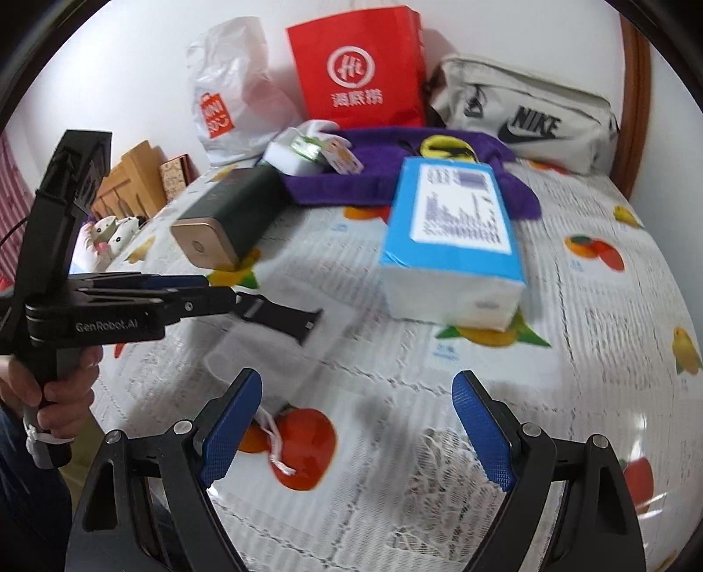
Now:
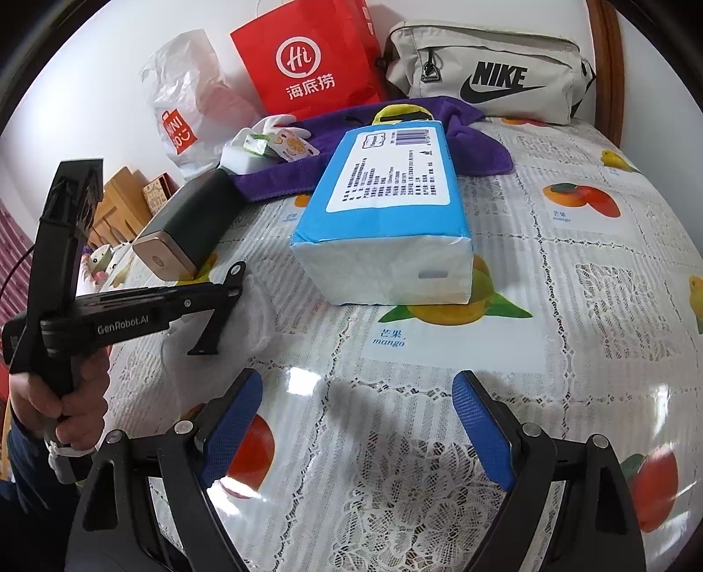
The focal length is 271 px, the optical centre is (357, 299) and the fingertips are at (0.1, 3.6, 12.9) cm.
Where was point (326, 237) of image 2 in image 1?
[415, 264]
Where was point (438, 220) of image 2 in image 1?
[504, 266]
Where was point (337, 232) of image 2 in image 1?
[424, 261]
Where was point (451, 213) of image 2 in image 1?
[513, 261]
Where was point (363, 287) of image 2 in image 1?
[427, 308]
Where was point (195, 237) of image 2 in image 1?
[241, 229]
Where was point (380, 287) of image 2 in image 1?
[442, 309]
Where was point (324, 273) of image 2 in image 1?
[401, 292]
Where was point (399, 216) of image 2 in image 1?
[474, 257]
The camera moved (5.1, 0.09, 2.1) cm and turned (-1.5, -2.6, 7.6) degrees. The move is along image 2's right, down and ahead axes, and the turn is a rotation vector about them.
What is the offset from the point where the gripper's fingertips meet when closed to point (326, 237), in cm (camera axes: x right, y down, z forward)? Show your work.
Same point in image 1: (415, 264)
Lens distortion: small
Corrected for the turn = (415, 264) rotated by (1.5, 2.6, -7.6) degrees = (423, 248)
Parallax in x = 423 - 326 = 97 px
Pixels from centre = 423 - 357 = 66 px
Depth = (focal length * move right - pixels from centre * move ahead) / parallax = (271 * 5.1 - 66 * 2.1) / 97 = (1382.1 - 138.6) / 97 = 1243.5 / 97 = 12.8 cm
Right of the camera = (x - centre x) * depth / focal length = (326 - 357) * 12.8 / 271 = -1.5 cm
Down from the camera = (y - centre y) * depth / focal length = (237 - 299) * 12.8 / 271 = -2.9 cm
From the fingertips = (right, down, depth) - fingertips = (-1.5, -2.9, 12.8) - (0.1, 3.6, 12.9) = (-1.6, -6.5, -0.1) cm
Between the fingers? no
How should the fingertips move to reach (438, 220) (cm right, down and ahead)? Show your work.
Same point in image 1: (504, 266)
Lens distortion: too large to triangulate
Estimated depth ~ 11.4 cm
Right of the camera ~ 3.6 cm
Down from the camera ~ -3.5 cm
From the fingertips = (right, down, depth) - fingertips = (3.6, -3.5, 11.4) - (0.1, 3.6, 12.9) = (3.5, -7.1, -1.5) cm
Between the fingers? no
